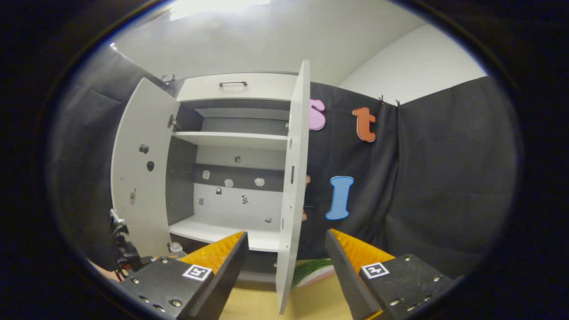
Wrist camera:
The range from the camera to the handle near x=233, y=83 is 52.9 centimeters.
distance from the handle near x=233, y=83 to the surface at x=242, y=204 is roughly 64.1 centimeters
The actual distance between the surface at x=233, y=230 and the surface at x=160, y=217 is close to 35.1 centimeters.
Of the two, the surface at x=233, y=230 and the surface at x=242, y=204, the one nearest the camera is the surface at x=233, y=230.
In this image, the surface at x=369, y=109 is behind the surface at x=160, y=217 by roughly 56.9 centimeters.
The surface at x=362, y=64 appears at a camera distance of 179.2 centimeters.
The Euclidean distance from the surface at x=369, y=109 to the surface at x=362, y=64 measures 165.2 centimeters.
